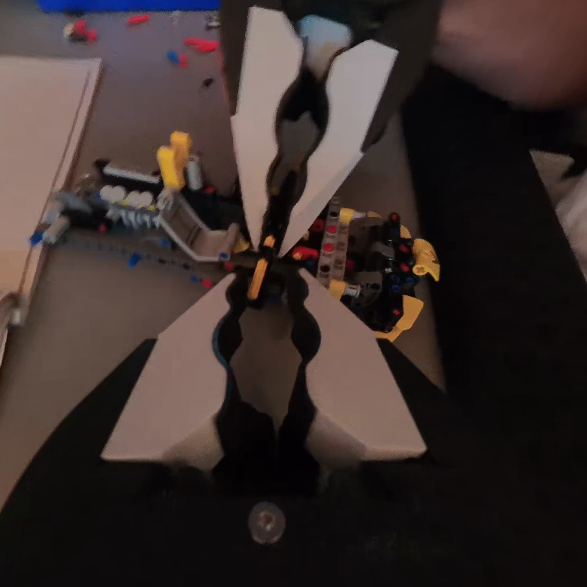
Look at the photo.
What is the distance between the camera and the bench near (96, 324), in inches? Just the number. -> 6.7
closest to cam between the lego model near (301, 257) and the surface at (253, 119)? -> surface at (253, 119)
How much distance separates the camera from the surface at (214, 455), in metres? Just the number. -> 0.067
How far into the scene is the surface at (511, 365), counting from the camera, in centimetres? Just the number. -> 17.4
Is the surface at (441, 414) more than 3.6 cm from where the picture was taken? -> yes
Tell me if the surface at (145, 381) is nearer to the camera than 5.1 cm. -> no
